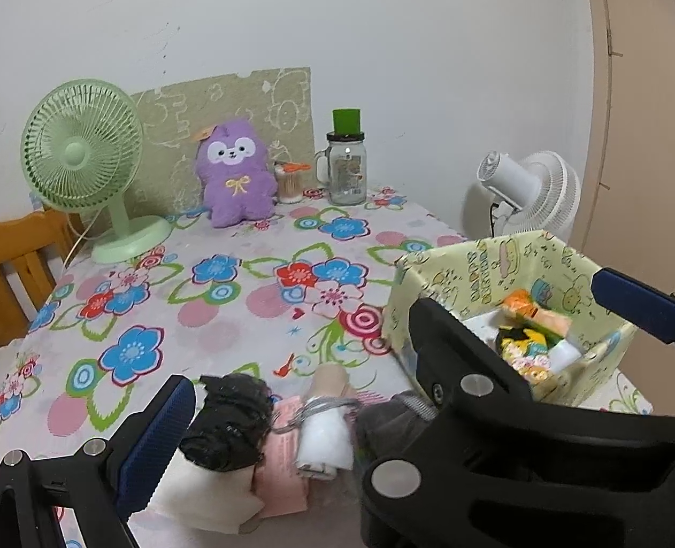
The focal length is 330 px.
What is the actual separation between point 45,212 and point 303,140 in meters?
0.605

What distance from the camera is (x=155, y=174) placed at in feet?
1.984

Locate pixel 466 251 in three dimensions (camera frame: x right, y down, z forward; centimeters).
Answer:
(11.5, -2.0, 27.7)

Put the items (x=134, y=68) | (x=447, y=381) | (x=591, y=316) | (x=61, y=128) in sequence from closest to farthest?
(x=447, y=381) → (x=591, y=316) → (x=61, y=128) → (x=134, y=68)

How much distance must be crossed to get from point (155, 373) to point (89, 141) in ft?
1.136

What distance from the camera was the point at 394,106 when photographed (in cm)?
70.6

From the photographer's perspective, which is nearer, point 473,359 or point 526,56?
point 473,359

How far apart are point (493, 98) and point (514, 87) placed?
4.07 inches

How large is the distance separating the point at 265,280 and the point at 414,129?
0.572 metres

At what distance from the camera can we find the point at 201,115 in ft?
1.910

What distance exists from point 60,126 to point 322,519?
561mm

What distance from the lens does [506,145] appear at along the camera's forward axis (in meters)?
0.856

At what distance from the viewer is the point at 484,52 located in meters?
0.684

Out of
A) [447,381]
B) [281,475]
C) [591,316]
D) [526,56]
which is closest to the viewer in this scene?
[447,381]

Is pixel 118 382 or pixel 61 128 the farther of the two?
pixel 61 128

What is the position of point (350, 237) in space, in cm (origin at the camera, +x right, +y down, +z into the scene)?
(2.1, -5.7, 51.6)

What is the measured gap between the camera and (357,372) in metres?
0.288

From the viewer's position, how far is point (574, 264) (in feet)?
0.894

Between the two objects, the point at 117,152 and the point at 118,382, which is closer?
the point at 118,382

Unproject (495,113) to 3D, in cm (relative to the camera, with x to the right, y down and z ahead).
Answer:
(45.7, -46.5, 79.0)

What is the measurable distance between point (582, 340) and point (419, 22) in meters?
0.753

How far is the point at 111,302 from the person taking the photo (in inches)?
15.19

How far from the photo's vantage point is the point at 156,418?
78 mm
